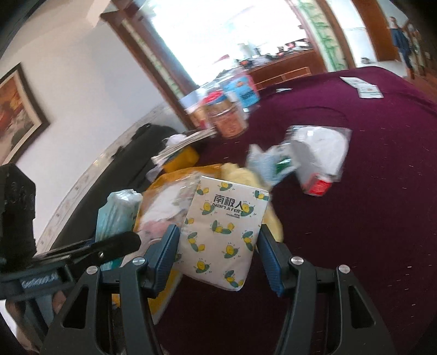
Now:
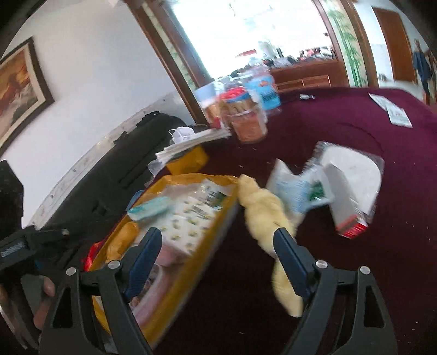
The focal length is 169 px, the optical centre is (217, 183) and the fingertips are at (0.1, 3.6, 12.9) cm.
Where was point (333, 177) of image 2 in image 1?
[300, 150]
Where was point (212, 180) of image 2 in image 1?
[200, 171]
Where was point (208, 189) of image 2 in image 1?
[197, 178]
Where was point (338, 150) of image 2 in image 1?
[307, 129]
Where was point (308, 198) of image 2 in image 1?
[276, 167]
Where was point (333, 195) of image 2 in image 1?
[299, 163]
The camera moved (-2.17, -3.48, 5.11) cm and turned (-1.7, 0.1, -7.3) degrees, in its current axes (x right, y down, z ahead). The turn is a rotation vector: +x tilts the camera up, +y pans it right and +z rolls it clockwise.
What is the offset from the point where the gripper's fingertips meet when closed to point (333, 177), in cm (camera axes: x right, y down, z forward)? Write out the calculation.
Match in image 1: (300, 150)
Lens distortion: too large to triangulate
Depth by eye ≈ 17.3 cm
Right of the camera ≈ 14.3 cm
Down from the camera ≈ -0.7 cm
From the fingertips = (right, down, depth) - fingertips = (14.3, -0.7, 17.3) - (0.1, 3.6, 12.9) = (14.2, -4.3, 4.4) cm
Between the fingers? no
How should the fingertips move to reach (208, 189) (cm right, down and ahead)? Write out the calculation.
Match in image 1: (197, 178)
Lens distortion: small
With the camera's turn undone = (197, 178) rotated by (1.7, -0.1, 7.3) degrees = (198, 170)
Disparity in y = 170 - 189 = -19 px
Pixels from centre = 170 - 183 = -13 px
Depth = (focal length · move down - pixels from centre · move ahead) / disparity = (169 · (-3.48) - (-13) · 5.11) / (-19) = (-588.12 - (-66.43)) / (-19) = -521.69 / (-19) = 27.5 cm
Right of the camera = (x - centre x) · depth / focal length = (208 - 217) · 27.5 / 169 = -1.5 cm
Down from the camera = (y - centre y) · depth / focal length = (189 - 183) · 27.5 / 169 = 1.0 cm
From the fingertips = (right, down, depth) - fingertips = (-1.5, 1.0, 27.5) - (0.1, 3.6, 12.9) = (-1.6, -2.6, 14.6) cm
Between the fingers? no
